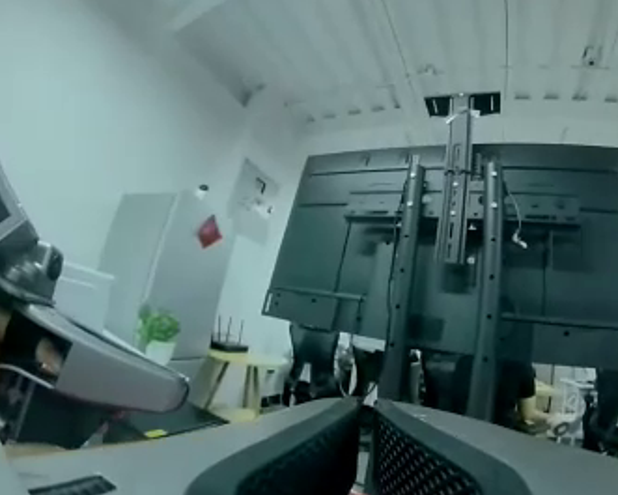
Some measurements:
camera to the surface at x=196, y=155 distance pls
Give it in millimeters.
2205 millimeters.
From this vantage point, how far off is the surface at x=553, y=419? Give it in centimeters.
104.6 centimeters.
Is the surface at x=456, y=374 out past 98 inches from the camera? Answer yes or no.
No.
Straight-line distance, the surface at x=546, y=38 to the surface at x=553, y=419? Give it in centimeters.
246.7 centimeters.
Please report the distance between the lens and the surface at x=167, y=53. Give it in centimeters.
189.9 centimeters.
